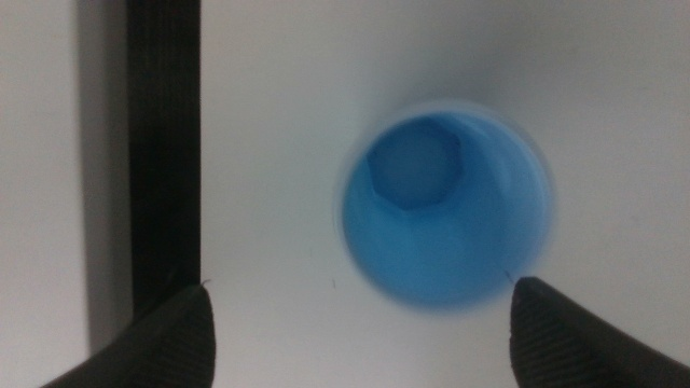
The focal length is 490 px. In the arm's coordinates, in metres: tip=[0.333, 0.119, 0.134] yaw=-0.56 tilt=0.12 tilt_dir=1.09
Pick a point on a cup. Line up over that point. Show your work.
Cup: pixel (447, 205)
Spot straight below the gripper: (357, 191)
Gap right in the picture ≈ 0.041 m
Gap up in the picture ≈ -0.006 m
Picture right, in the arm's axes = (cos(yaw), sin(yaw)) = (cos(-0.56), sin(-0.56)) = (0.847, -0.531)
Picture up, in the arm's axes = (-sin(yaw), cos(yaw)) = (0.531, 0.847)
Move = gap right × picture right + gap up × picture up = 0.041 × (0.847, -0.531) + (-0.006) × (0.531, 0.847) = (0.032, -0.027) m
Target = tip + move = (0.333, 0.119) + (0.032, -0.027) = (0.365, 0.092) m
Distance to move = √(0.032² + (-0.027)²) = 0.042 m
Lined up already (within 0.02 m)? 0.042 ≥ 0.02, so no
